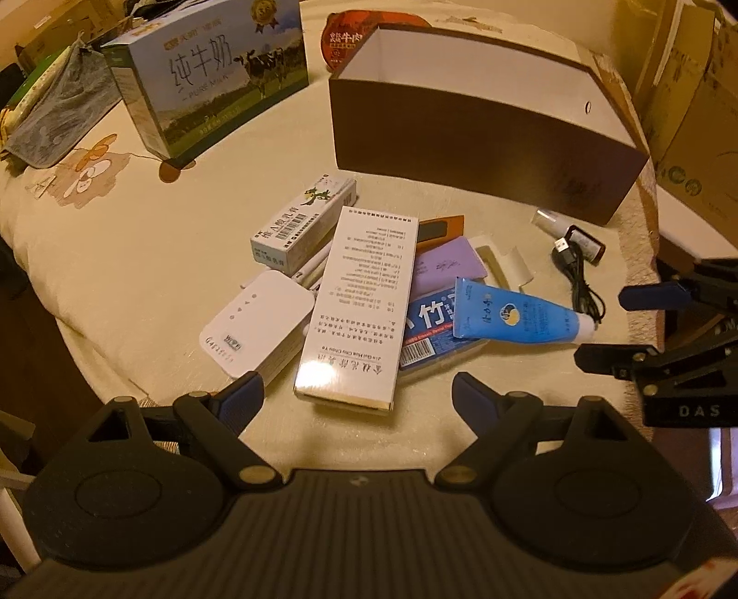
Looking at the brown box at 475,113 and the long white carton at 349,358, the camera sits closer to the long white carton.
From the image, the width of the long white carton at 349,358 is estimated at 2.3 in.
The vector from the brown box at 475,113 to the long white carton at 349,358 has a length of 9.7 in.
